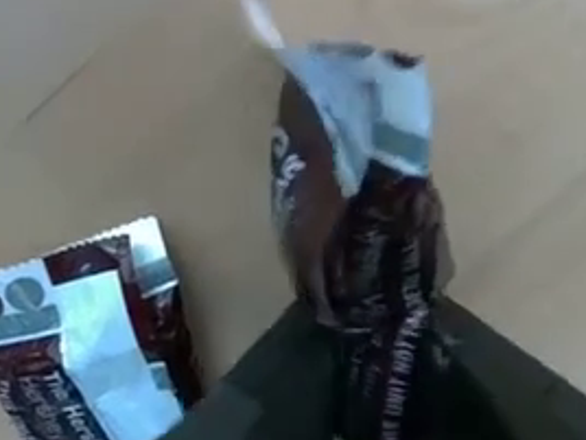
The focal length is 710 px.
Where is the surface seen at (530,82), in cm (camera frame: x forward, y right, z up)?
(9.6, 3.3, 1.9)

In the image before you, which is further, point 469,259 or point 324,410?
point 469,259

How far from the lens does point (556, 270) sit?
0.364ft

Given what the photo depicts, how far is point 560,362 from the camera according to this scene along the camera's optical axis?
120mm

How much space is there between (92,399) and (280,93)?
0.05 meters

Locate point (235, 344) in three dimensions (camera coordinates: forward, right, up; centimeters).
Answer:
(10.8, -0.9, -1.9)

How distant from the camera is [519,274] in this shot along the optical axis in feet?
0.36

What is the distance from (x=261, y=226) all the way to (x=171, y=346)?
0.81 inches

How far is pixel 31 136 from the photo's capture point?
89mm

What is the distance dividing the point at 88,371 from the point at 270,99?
0.04 m

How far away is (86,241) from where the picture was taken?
0.10 m

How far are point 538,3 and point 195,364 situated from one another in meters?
0.07

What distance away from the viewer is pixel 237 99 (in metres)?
0.09

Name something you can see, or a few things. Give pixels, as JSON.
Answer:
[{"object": "dark brown candy bar", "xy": [359, 276]}]

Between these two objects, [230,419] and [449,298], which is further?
[449,298]

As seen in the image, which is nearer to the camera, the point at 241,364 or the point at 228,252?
the point at 241,364

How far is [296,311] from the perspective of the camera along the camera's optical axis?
0.313 ft

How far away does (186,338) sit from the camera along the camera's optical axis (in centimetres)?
10.2
